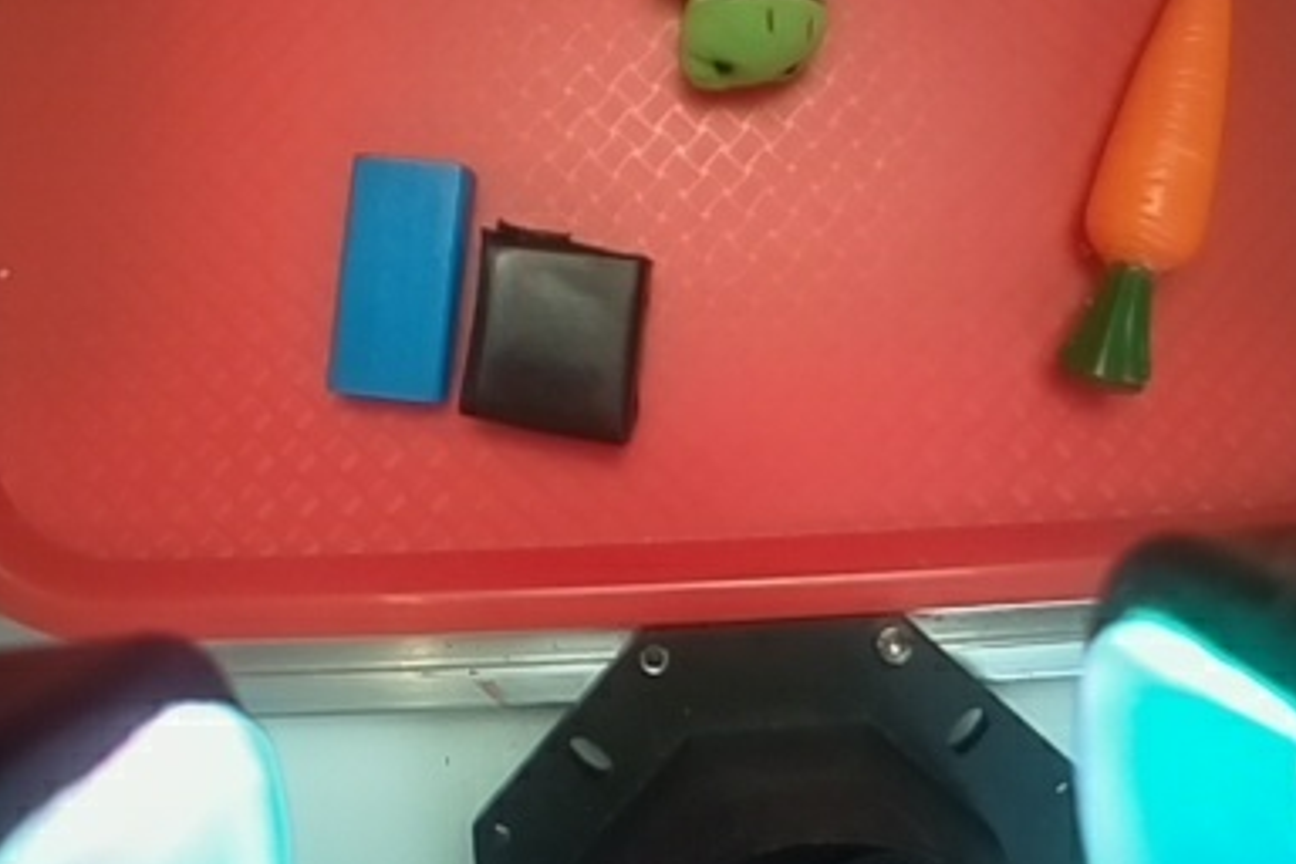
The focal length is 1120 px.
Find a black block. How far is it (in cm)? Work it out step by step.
Location: (561, 332)
Edge pixels: (545, 432), (570, 241)
Size in the image = √((570 − 545)² + (432 − 241)²) = 193 px
Real size ≈ 4.9 cm
Distance from the camera = focal length × real size ÷ size in the image = 1120 × 4.9 ÷ 193 = 28.4 cm
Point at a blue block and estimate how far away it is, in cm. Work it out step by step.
Location: (403, 275)
Edge pixels: (388, 399), (415, 161)
Size in the image = √((415 − 388)² + (399 − 161)²) = 240 px
Real size ≈ 6.1 cm
Distance from the camera = focal length × real size ÷ size in the image = 1120 × 6.1 ÷ 240 = 28.5 cm
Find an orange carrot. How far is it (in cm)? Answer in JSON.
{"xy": [1159, 146], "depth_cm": 28.3}
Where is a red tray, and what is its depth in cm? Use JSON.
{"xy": [106, 497], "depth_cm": 28.9}
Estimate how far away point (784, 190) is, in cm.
29.7
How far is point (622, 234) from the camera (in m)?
0.29
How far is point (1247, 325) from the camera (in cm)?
29.6
